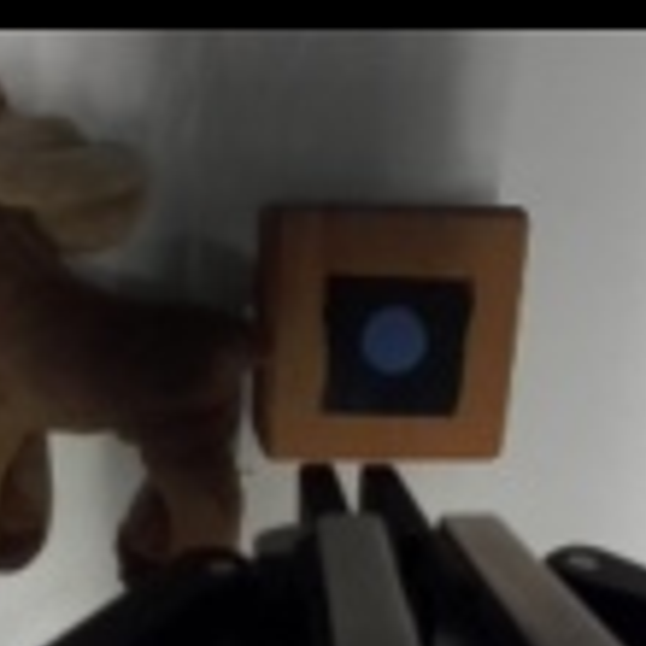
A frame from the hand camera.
**how far past the dark brown plush toy near (8, 331) is the block near (390, 331), depth-wise
No need to be exact.**
The gap is 39 mm.

**Depth comparison between point (284, 61) and point (38, 261): which is farther?**
My answer is point (284, 61).

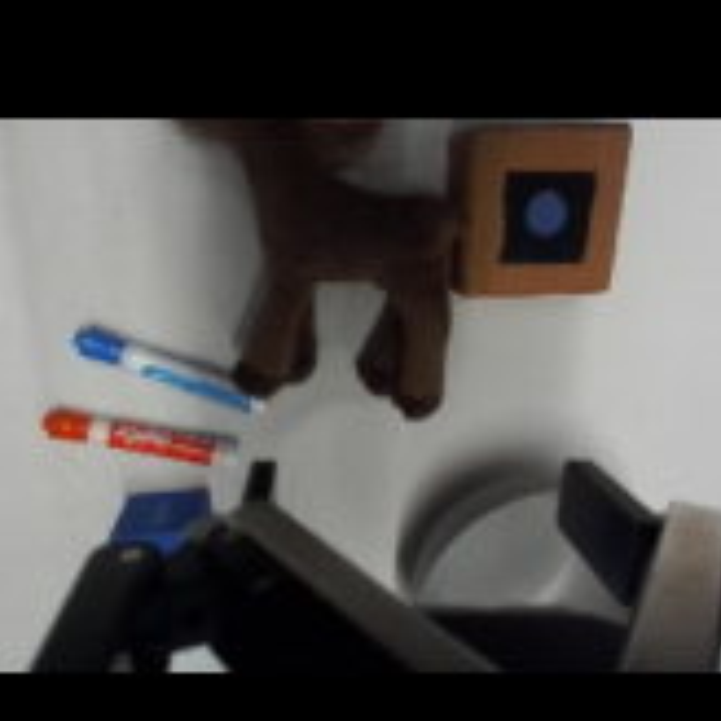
**how far past point (296, 204) is point (569, 564), depth-wise
No need to be exact.**
The gap is 139 mm.

